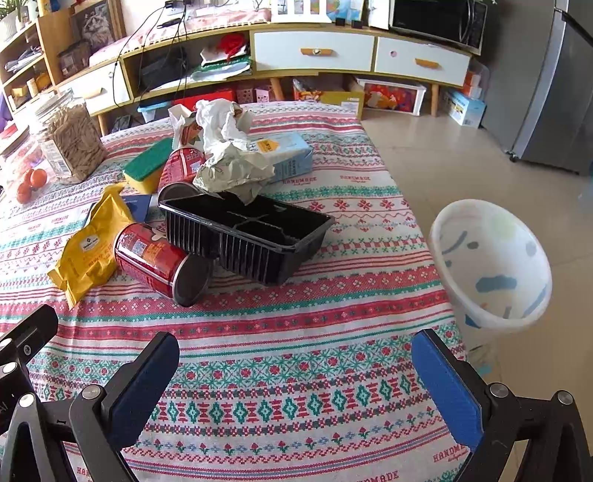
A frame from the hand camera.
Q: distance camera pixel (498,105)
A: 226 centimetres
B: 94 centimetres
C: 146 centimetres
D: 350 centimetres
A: B: 94 centimetres
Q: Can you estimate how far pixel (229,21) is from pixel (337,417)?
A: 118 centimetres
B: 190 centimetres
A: A: 118 centimetres
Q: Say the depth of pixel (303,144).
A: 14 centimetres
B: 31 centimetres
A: B: 31 centimetres
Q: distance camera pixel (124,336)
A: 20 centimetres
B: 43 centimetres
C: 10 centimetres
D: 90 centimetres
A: A: 20 centimetres
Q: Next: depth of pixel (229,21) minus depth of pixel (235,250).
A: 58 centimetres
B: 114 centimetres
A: A: 58 centimetres
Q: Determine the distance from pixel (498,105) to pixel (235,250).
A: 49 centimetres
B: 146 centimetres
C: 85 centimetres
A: B: 146 centimetres
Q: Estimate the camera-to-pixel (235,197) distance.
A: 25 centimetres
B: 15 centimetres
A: A: 25 centimetres
